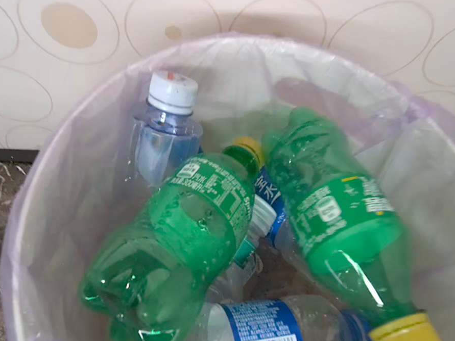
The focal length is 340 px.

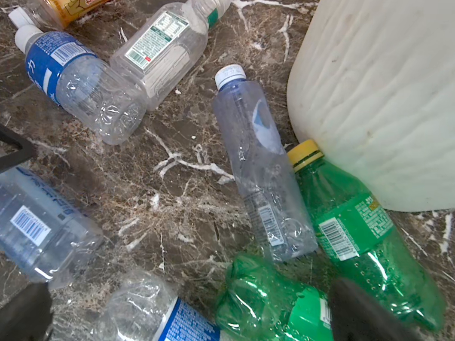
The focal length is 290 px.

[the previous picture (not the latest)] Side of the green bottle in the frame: right.
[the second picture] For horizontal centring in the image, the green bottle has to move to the left.
